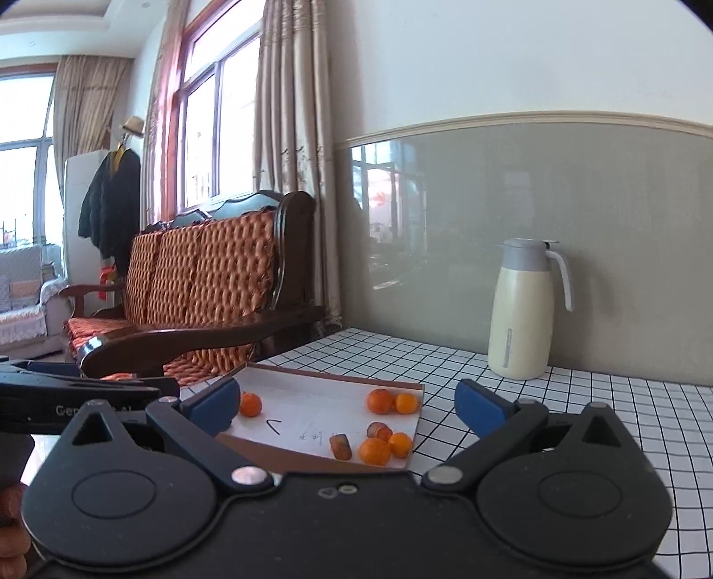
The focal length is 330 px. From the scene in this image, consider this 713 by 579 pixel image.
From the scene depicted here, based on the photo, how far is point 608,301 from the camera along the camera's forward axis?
0.554 metres

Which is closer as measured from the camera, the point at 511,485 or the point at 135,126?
the point at 511,485

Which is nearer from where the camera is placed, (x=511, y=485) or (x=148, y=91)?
(x=511, y=485)

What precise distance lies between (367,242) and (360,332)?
0.826 ft

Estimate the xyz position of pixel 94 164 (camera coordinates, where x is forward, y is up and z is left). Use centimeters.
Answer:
(214.1, 126.3, 231.1)

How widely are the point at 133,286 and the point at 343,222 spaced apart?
147.0 centimetres

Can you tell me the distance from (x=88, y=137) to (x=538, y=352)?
4051mm

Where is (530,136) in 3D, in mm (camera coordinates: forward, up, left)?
(598, 375, -404)

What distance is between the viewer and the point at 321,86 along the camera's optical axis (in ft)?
2.812

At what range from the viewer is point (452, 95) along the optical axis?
0.699 metres

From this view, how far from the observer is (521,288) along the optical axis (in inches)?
22.13

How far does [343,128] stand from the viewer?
0.932 meters

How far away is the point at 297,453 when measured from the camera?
0.349m

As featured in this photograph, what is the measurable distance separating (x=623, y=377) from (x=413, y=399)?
0.486 meters

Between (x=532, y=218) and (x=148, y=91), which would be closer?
(x=532, y=218)

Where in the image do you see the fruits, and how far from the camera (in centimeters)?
(379, 450), 36.7 centimeters

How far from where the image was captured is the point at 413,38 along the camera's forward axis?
0.719 m

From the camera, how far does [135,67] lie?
2398 mm
